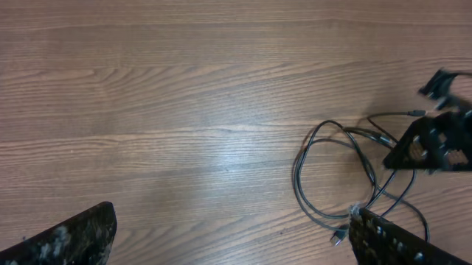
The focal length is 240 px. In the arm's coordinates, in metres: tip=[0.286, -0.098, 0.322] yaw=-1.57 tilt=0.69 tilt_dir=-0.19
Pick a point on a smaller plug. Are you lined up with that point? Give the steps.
Smaller plug: pixel (340, 235)
Going straight down, the gripper lands at: (206, 192)
Gap right in the picture ≈ 0.244 m
Gap up in the picture ≈ -0.074 m
Picture right, in the arm's axes = (cos(yaw), sin(yaw)) = (cos(-1.57), sin(-1.57)) = (0.001, -1.000)
Picture up, in the arm's axes = (-sin(yaw), cos(yaw)) = (1.000, 0.001)
Move = gap right * picture right + gap up * picture up = 0.244 * (0.001, -1.000) + (-0.074) * (1.000, 0.001) = (-0.074, -0.244) m
New position = tip + move = (0.286, -0.098) + (-0.074, -0.244) = (0.212, -0.342) m
Distance to move = sqrt((-0.074)^2 + (-0.244)^2) = 0.255 m
Lined up (within 0.02 m)? 0.255 >= 0.02, so no
